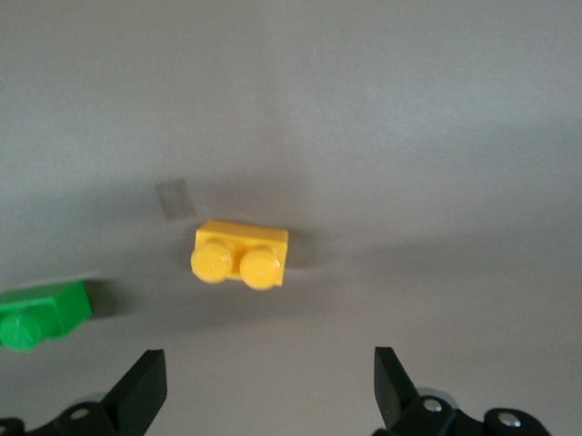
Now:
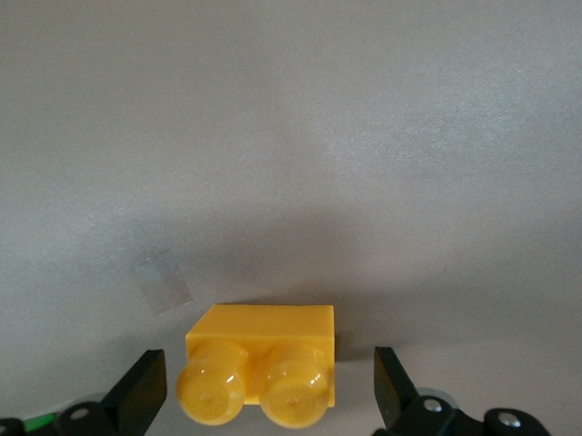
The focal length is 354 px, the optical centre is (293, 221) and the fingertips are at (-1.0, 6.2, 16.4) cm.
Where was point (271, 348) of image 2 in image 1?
[248, 245]
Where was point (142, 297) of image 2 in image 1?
[159, 207]
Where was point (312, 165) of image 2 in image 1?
[289, 138]
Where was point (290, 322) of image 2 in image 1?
[260, 234]
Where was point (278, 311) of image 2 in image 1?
[253, 228]
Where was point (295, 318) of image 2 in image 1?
[263, 232]
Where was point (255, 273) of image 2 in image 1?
[240, 203]
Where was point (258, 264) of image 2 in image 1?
[243, 197]
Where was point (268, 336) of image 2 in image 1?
[247, 239]
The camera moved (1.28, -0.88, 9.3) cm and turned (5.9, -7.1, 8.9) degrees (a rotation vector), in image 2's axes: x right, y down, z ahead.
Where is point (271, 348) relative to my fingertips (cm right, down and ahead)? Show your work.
Match in image 1: (248, 245)
Lens distortion: small
Without the rotation = (248, 245) rotated by (-5.9, 7.1, -8.9) degrees = (299, 285)
Disparity in y = 285 - 348 = -63 px
Pixels from centre = 285 - 221 = 64 px
Depth = (focal length * move down - pixels from centre * move ahead) / disparity = (354 * (-0.88) - 64 * 9.3) / (-63) = (-311.52 - 595.2) / (-63) = -906.72 / (-63) = 14.4 cm
Right of the camera = (x - centre x) * depth / focal length = (271 - 293) * 14.4 / 354 = -0.9 cm
Down from the camera = (y - centre y) * depth / focal length = (348 - 221) * 14.4 / 354 = 5.2 cm
From the fingertips = (right, down, depth) - fingertips = (-0.9, 5.2, 14.4) - (-1.0, 6.2, 16.4) = (0.1, -1.0, -2.0) cm
Would closing now pinch that exact spot? maybe
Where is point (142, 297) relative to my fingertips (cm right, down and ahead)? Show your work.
Match in image 1: (159, 207)
Lens distortion: small
Without the rotation = (159, 207) rotated by (-5.9, 7.1, -8.9) degrees = (209, 260)
Disparity in x = 209 - 142 = 67 px
Pixels from centre = 209 - 293 = -84 px
Depth = (focal length * move right - pixels from centre * move ahead) / disparity = (354 * 1.28 - (-84) * 9.3) / 67 = (453.12 - (-781.2)) / 67 = 1234.32 / 67 = 18.4 cm
Right of the camera = (x - centre x) * depth / focal length = (142 - 293) * 18.4 / 354 = -7.8 cm
Down from the camera = (y - centre y) * depth / focal length = (297 - 221) * 18.4 / 354 = 4.0 cm
From the fingertips = (right, down, depth) - fingertips = (-7.8, 4.0, 18.4) - (-1.0, 6.2, 16.4) = (-6.8, -2.2, 2.0) cm
Would closing now pinch that exact spot? no
